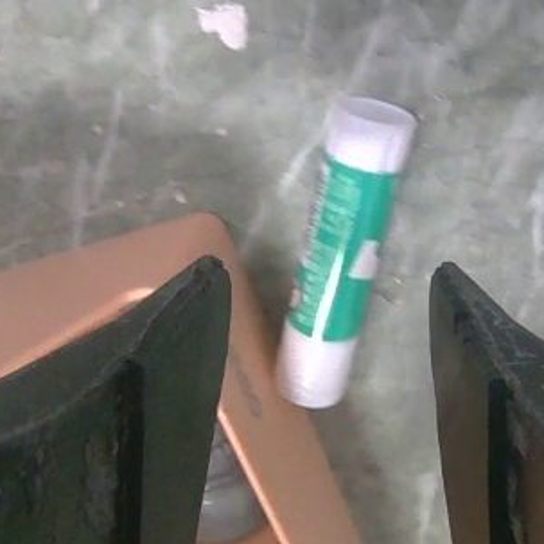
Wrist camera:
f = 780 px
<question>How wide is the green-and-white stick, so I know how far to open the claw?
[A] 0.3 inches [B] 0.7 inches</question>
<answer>B</answer>
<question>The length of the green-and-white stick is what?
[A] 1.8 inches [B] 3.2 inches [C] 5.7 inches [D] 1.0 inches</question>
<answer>B</answer>
